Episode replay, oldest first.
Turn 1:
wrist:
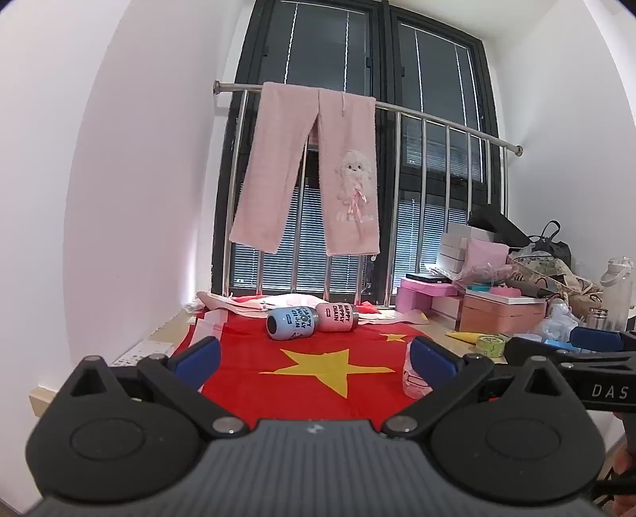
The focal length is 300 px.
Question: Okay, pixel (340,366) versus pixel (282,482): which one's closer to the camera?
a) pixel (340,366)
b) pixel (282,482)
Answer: b) pixel (282,482)

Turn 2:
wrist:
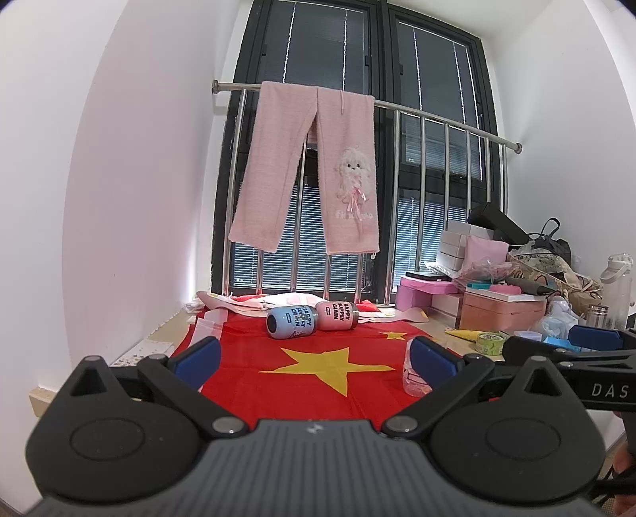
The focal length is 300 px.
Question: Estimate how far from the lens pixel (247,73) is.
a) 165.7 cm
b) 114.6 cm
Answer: b) 114.6 cm

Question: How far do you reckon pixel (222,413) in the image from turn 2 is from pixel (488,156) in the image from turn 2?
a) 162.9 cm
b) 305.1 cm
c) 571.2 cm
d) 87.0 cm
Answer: a) 162.9 cm

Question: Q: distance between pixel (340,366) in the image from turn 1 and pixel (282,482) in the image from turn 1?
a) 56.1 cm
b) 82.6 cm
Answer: a) 56.1 cm

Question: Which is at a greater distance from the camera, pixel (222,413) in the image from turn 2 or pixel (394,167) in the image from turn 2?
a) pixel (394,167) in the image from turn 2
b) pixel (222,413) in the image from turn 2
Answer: a) pixel (394,167) in the image from turn 2

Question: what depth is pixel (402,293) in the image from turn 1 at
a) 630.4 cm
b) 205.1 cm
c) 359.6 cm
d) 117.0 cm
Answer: d) 117.0 cm

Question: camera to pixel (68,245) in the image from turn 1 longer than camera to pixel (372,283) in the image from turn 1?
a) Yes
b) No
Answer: b) No

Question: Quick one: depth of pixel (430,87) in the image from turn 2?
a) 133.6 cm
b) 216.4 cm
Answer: a) 133.6 cm

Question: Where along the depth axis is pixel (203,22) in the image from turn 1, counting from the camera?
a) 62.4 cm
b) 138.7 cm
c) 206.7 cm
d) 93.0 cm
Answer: a) 62.4 cm

